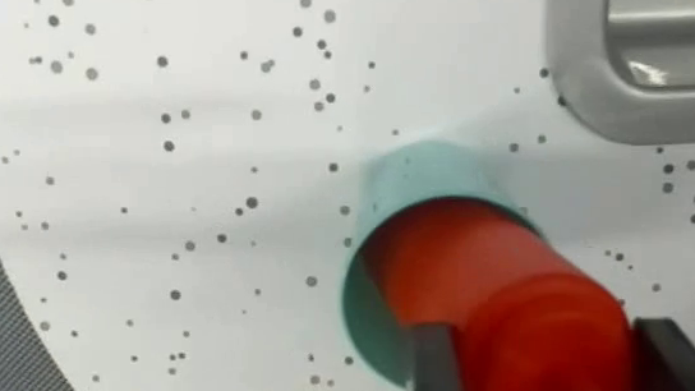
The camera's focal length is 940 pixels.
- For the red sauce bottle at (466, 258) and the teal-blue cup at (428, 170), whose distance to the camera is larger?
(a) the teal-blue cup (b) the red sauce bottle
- (a) the teal-blue cup
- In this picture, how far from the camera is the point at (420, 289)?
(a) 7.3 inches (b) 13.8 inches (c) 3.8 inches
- (a) 7.3 inches
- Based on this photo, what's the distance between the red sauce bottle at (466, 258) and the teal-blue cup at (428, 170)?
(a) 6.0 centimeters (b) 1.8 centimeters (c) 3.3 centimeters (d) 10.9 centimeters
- (a) 6.0 centimeters
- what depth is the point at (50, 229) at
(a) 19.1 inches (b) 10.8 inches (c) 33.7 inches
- (b) 10.8 inches
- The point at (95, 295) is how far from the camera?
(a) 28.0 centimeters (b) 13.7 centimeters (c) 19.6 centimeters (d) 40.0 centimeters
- (a) 28.0 centimeters
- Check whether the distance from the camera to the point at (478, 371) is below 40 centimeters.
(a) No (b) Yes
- (b) Yes
